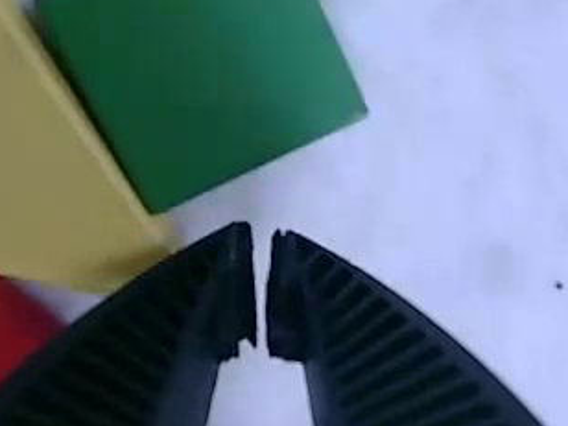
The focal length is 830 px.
Operator: How far off is the point at [414, 415] from whoever took this picture, in cm? Round it.
Robot: ~9 cm
Operator: What depth does the camera see the point at [35, 264] at, in cm? Round it.
Robot: ~13 cm
Operator: So how far away from us is the point at [240, 272] in this picture, in cm? Round it.
Robot: ~12 cm
Operator: the depth at the point at [98, 91], in cm? Round it.
Robot: ~12 cm
